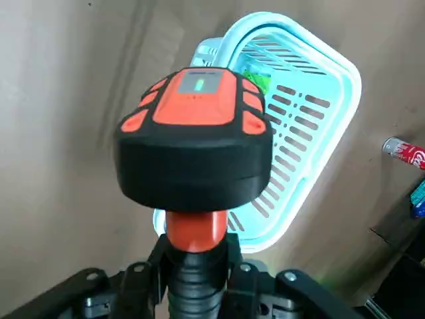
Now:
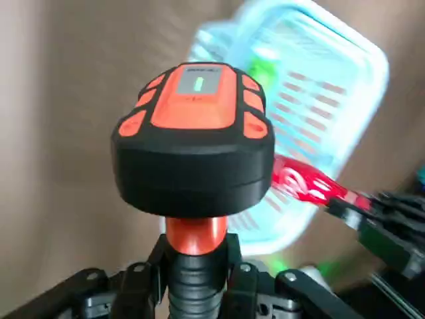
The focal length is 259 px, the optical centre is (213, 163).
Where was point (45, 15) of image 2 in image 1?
[61, 23]
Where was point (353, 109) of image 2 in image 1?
[335, 121]
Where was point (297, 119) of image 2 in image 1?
[285, 129]
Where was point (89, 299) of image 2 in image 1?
on the gripper
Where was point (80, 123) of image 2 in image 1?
[84, 122]
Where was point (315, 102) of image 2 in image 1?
[301, 114]
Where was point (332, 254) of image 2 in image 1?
[321, 269]
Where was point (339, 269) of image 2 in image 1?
[329, 286]
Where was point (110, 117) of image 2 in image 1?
[112, 118]
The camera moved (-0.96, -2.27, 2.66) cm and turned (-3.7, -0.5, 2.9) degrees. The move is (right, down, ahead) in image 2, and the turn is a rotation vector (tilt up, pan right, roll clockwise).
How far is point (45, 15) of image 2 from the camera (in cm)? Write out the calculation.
Same point in image 1: (61, 23)
Lens distortion: small
Without the rotation = (61, 23) rotated by (3.7, 0.5, -2.9) degrees = (51, 10)
Parallax in x = 51 − 45 = 6 px, too small to triangulate
Depth by eye ≈ 30.0 cm
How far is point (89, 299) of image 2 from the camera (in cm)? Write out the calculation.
Same point in image 1: it moves with the camera, so can't triangulate
Depth by eye ≈ 9.6 cm
